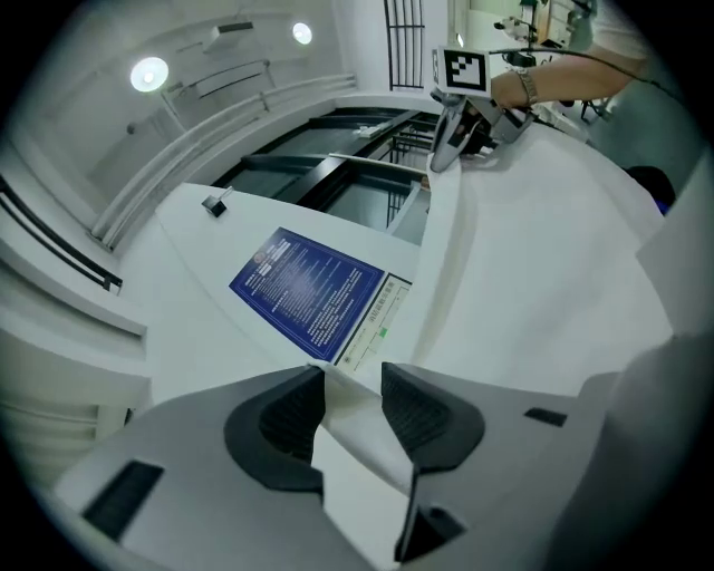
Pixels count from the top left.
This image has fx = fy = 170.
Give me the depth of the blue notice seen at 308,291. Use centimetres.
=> 47.9 centimetres
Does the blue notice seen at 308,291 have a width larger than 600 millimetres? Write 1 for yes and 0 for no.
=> 0
